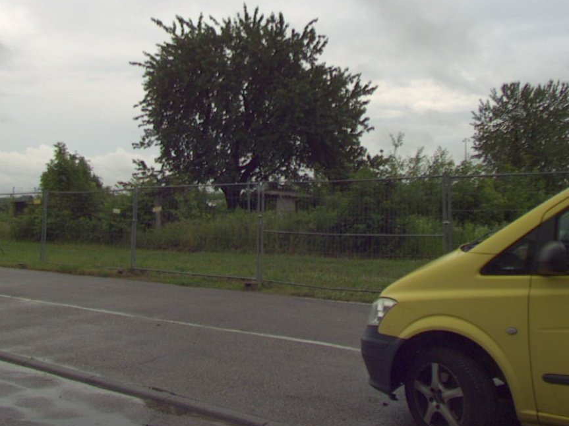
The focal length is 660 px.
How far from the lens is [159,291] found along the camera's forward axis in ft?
39.2

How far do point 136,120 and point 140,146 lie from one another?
166cm

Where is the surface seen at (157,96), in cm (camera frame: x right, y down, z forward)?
(-613, -546, 3108)

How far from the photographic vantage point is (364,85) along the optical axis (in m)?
32.7

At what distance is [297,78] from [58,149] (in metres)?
11.9

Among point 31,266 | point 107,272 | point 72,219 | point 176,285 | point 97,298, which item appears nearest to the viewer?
point 97,298

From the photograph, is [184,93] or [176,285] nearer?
[176,285]

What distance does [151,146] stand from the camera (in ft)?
107

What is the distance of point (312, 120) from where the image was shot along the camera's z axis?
31.1 metres

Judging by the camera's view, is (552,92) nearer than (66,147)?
No

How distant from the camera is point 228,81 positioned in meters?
31.3

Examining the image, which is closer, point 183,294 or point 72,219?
point 183,294

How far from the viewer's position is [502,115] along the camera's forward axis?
6483cm

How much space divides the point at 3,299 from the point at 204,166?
23.5 m

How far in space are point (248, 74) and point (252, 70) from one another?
23.7 inches

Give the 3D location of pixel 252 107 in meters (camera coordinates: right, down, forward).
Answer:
(-1.58, -4.99, 32.03)

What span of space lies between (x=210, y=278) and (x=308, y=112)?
780 inches

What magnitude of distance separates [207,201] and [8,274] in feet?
51.0

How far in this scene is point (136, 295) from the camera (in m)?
11.4

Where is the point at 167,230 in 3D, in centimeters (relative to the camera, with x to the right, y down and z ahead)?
(-430, 60, 2366)

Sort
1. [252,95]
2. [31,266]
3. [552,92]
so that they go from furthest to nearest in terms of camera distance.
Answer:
[552,92], [252,95], [31,266]

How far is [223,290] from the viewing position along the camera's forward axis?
1209cm

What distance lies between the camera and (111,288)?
1231 cm
